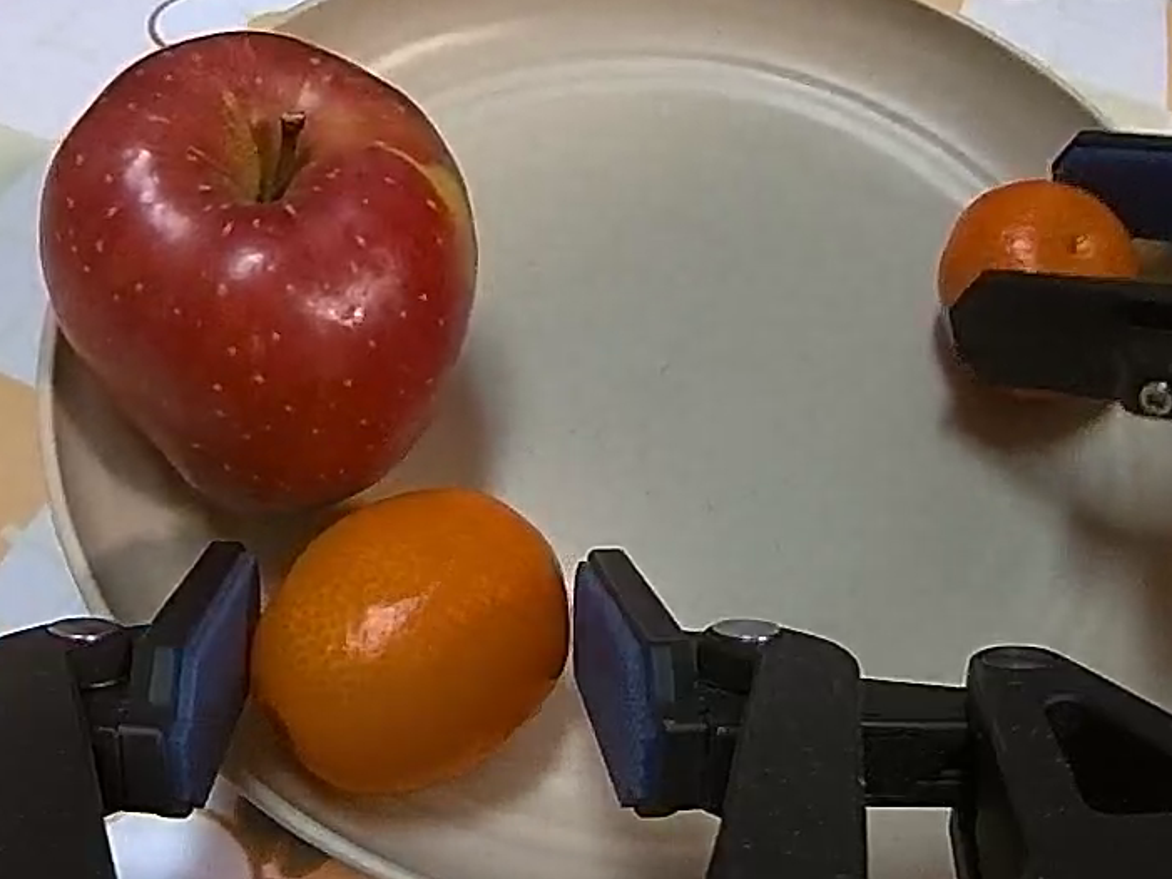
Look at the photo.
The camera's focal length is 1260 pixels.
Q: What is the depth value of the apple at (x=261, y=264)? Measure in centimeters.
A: The apple at (x=261, y=264) sits about 15.6 centimeters away.
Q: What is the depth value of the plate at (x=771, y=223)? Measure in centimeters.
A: The plate at (x=771, y=223) sits about 22.7 centimeters away.
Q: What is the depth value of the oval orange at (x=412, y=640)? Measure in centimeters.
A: The oval orange at (x=412, y=640) sits about 13.5 centimeters away.
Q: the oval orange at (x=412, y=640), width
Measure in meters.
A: 0.039 meters
